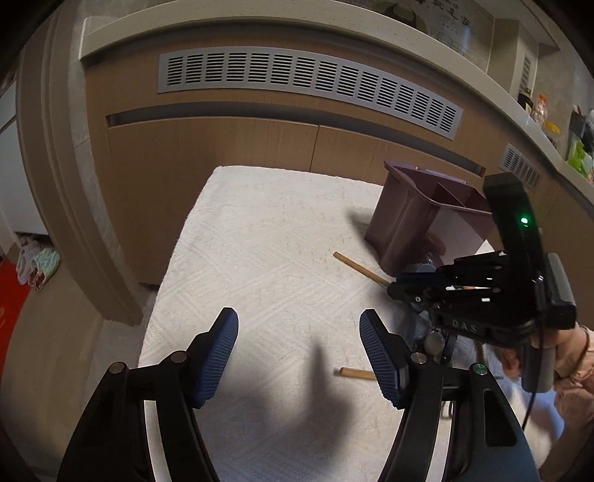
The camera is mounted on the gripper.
Please estimate how far point (374,186) lies from point (211,309). Measure in meters.

approx. 0.376 m

Along the viewing direction, how far away is point (145,162), in meters?

approx. 0.372 m

Estimate how far from the lens point (211,309) is. Measure in meters.

approx. 0.181 m

Could you estimate how far point (423,181) is from the camera, in meters?

approx. 0.247 m

